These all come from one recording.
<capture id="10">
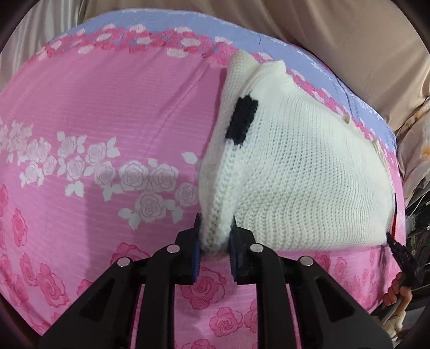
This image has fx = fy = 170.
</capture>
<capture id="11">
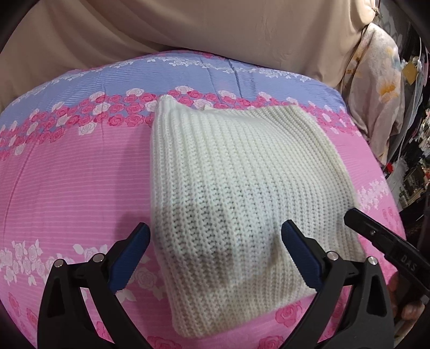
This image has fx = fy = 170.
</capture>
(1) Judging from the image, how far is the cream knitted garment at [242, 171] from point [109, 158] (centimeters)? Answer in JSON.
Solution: {"estimate_cm": 17.6}
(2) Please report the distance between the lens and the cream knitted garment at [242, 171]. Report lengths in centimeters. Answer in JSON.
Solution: {"estimate_cm": 13.4}
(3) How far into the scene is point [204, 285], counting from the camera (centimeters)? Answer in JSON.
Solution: {"estimate_cm": 9.7}
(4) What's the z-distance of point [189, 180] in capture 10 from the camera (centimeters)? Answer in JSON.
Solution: {"estimate_cm": 13.7}
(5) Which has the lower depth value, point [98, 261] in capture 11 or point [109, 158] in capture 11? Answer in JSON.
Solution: {"estimate": "point [98, 261] in capture 11"}
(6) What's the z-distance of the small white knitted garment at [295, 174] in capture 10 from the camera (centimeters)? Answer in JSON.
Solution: {"estimate_cm": 14.5}
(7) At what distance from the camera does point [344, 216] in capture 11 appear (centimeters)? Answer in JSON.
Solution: {"estimate_cm": 13.1}
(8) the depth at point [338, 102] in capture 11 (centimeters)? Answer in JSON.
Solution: {"estimate_cm": 46.8}
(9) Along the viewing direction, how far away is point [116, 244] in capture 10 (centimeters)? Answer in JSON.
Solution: {"estimate_cm": 10.1}
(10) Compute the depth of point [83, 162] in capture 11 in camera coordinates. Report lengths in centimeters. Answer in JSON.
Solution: {"estimate_cm": 18.2}
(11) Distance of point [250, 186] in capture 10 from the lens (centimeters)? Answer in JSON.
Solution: {"estimate_cm": 13.4}
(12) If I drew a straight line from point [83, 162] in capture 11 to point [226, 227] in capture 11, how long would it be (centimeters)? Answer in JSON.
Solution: {"estimate_cm": 21.2}
